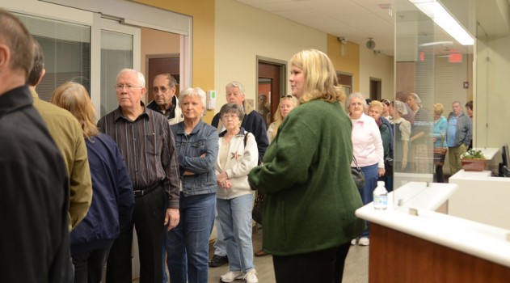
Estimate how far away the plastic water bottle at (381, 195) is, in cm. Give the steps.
Opposite edges: (380, 180), (380, 209)
True size ≈ 14.4 cm
Size in pixels = 209 - 180 = 29 px
Focal length ≈ 520 px
Depth = focal length * true size / size in pixels = 520 * 14.4 / 29 = 258.2 cm
